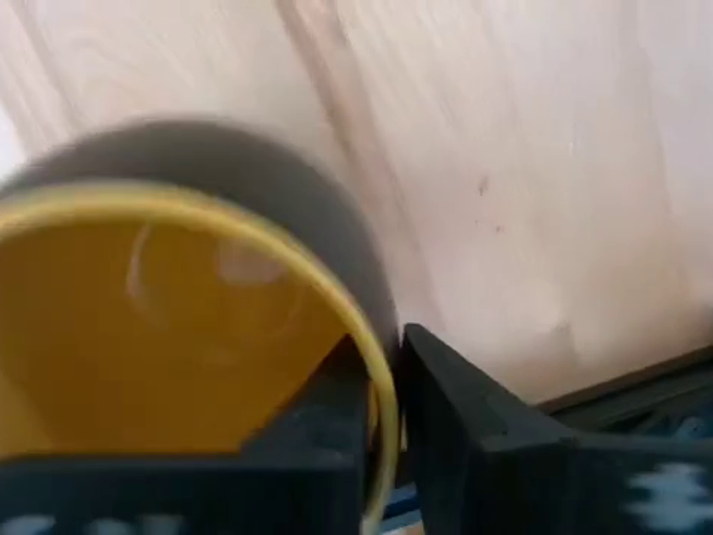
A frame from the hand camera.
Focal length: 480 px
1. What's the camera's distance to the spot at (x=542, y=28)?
161 mm
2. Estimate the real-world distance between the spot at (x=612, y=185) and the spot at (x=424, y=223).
70 mm
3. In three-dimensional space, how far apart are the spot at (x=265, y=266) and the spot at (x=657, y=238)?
146 mm
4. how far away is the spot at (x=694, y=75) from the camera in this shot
168 mm
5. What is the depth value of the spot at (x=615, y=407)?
195 mm
